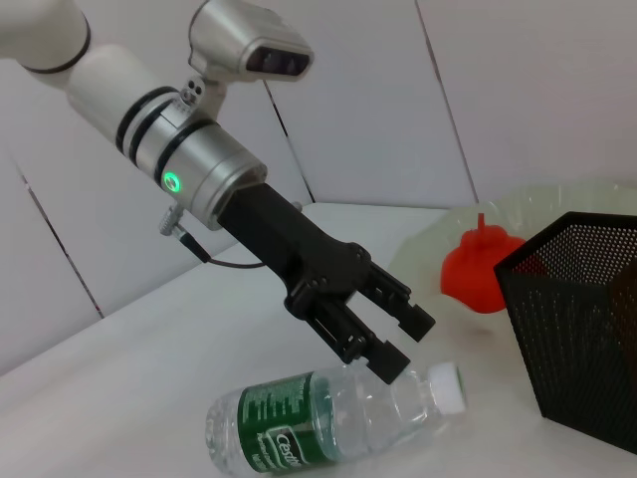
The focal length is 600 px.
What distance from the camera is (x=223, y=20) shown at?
34.4cm

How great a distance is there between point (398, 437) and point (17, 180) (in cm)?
69.0

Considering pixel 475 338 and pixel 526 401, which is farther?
pixel 475 338

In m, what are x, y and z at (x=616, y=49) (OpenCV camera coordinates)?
(0.250, -0.164, 0.523)

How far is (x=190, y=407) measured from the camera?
0.565 meters

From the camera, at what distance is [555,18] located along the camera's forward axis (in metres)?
0.555

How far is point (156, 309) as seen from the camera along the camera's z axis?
872mm

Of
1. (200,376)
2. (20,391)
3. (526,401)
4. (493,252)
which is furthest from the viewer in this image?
(20,391)

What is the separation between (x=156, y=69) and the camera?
0.934 m

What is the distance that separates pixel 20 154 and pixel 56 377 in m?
0.315

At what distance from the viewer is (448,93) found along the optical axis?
0.708m

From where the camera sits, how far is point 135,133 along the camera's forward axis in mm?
380

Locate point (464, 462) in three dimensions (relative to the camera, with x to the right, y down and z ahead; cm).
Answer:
(8.5, 13.5, 37.0)

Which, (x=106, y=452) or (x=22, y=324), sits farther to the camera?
(x=22, y=324)

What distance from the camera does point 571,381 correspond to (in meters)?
0.341

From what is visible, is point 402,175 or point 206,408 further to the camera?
point 402,175

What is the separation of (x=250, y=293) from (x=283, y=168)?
0.343m

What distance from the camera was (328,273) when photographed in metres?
0.357

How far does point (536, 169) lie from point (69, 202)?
2.123 feet

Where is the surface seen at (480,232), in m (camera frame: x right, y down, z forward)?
(0.127, -0.006, 0.496)

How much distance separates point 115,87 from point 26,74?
55.4 cm

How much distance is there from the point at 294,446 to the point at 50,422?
0.376 m

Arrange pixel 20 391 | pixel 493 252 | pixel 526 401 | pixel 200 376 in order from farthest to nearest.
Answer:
pixel 20 391
pixel 200 376
pixel 493 252
pixel 526 401
